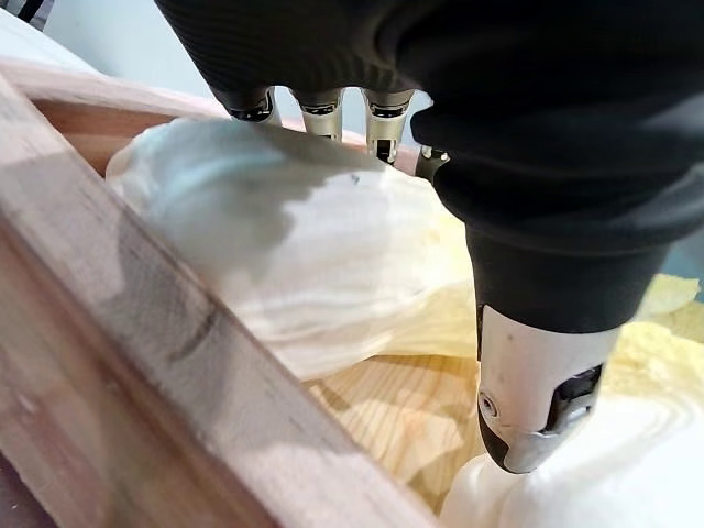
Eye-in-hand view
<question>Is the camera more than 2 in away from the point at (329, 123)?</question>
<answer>Yes.</answer>
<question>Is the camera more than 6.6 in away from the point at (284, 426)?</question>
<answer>No.</answer>
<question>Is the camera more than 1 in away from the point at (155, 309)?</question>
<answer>Yes.</answer>
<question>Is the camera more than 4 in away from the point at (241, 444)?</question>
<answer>No.</answer>
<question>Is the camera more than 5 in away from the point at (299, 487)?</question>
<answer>No.</answer>
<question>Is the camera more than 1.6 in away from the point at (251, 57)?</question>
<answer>Yes.</answer>
